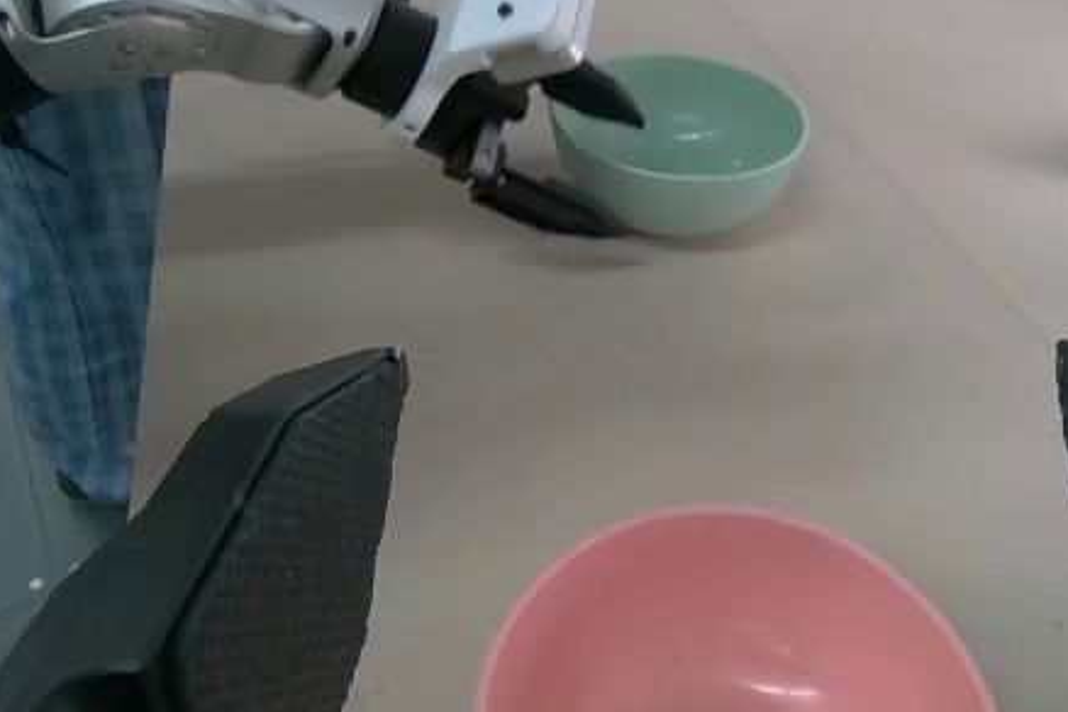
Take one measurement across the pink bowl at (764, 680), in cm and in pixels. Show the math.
Real span: about 12.9 cm
Edge pixels: (481, 680), (981, 680)
Span in the image = 981 - 481 = 500 px
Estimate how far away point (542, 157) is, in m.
0.504
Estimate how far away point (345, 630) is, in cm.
8.4
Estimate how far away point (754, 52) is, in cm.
63.2
